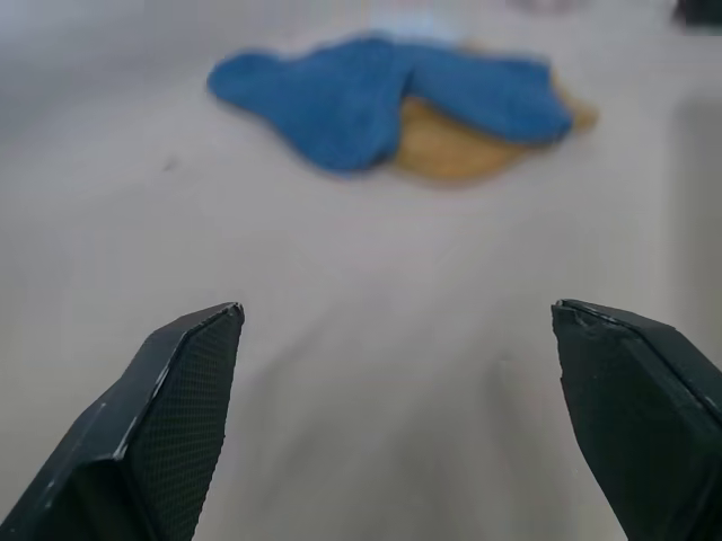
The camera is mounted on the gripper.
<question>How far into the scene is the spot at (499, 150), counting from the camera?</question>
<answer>0.241 m</answer>
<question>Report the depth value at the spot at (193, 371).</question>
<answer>0.073 m</answer>
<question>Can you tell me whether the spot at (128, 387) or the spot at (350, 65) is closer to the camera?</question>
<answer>the spot at (128, 387)</answer>
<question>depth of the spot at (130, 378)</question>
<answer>0.065 m</answer>
